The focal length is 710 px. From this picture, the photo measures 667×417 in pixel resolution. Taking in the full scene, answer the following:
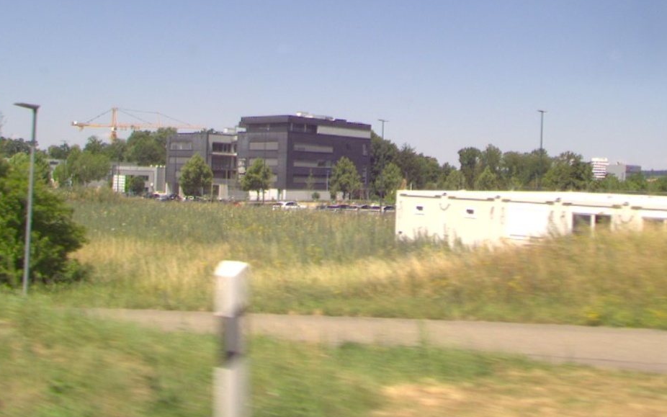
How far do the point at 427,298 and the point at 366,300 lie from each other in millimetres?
1573

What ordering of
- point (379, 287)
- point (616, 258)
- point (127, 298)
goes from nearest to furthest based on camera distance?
point (616, 258) < point (379, 287) < point (127, 298)

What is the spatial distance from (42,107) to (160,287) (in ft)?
18.4

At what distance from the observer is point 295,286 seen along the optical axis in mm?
17118

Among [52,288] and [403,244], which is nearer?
[52,288]

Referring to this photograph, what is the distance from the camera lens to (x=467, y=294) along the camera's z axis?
1407 centimetres

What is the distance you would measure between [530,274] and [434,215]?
21.0 meters

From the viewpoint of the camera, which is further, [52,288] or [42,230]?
[42,230]

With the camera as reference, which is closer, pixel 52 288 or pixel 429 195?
pixel 52 288

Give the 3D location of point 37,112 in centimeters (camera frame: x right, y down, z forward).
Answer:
(-796, -249, 1907)

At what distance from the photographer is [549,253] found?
14.9 meters

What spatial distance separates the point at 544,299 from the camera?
13.2 meters

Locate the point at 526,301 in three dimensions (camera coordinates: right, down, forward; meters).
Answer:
(3.68, 1.68, 13.49)

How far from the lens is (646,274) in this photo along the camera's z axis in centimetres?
1309

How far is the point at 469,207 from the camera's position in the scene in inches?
1346

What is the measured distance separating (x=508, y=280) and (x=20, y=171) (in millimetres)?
15532

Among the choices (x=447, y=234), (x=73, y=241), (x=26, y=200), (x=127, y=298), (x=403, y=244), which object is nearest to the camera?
(x=127, y=298)

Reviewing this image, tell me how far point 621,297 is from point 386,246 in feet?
60.7

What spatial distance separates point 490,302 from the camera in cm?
1356

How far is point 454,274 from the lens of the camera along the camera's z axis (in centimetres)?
1533

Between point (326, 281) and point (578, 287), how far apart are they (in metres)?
6.48

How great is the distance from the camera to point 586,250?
52.3 ft

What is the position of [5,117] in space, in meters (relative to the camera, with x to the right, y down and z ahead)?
(-9.73, -2.60, 21.10)
